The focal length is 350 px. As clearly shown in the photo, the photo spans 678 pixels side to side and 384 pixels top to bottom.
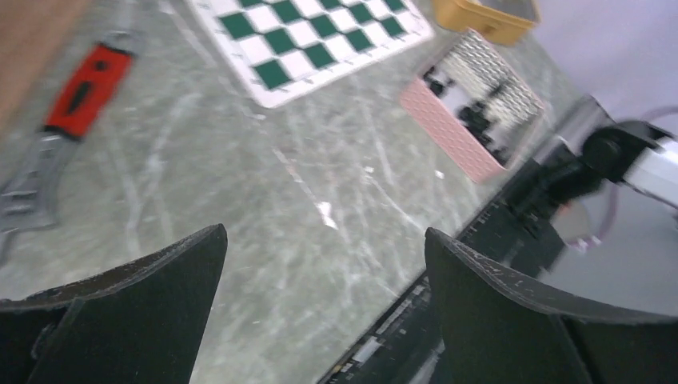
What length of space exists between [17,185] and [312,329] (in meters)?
0.28

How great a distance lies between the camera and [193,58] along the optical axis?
0.38 metres

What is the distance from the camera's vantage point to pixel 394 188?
1.414ft

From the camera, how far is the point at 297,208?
374 mm

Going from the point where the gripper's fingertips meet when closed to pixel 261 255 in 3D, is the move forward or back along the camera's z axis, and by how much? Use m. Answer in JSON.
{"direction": "forward", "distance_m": 0.195}

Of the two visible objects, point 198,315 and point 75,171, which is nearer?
point 198,315

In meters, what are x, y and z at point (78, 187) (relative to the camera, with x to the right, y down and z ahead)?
(-0.229, -0.006, 0.302)

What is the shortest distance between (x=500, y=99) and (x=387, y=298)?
0.39 metres

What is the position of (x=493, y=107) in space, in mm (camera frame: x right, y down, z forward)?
(251, -140, 554)

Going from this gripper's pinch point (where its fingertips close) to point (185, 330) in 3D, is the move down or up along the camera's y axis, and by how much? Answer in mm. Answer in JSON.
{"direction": "down", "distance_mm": 27}

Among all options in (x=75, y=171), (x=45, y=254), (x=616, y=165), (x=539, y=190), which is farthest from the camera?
(x=539, y=190)

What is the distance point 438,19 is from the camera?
565 mm

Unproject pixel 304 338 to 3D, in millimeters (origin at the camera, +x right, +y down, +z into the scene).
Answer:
(-33, 141, 335)

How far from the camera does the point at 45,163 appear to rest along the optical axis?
0.948 ft

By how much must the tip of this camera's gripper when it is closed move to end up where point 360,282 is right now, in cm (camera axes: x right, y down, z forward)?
(3.1, 7.9, 22.6)

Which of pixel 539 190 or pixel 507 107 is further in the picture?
pixel 507 107

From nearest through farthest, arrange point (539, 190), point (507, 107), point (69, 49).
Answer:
point (69, 49)
point (539, 190)
point (507, 107)

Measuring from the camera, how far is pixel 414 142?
1.532 feet

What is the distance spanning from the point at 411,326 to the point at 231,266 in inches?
8.08

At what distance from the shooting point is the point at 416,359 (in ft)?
1.21

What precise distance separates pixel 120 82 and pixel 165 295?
1.065 feet

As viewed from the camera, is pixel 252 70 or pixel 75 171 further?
pixel 252 70

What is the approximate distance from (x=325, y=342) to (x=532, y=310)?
0.30 m

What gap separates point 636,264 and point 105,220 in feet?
2.48

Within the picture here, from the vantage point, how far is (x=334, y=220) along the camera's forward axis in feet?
1.27

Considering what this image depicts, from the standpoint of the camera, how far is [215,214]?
0.34m

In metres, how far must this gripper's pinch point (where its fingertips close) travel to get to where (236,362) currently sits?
0.22
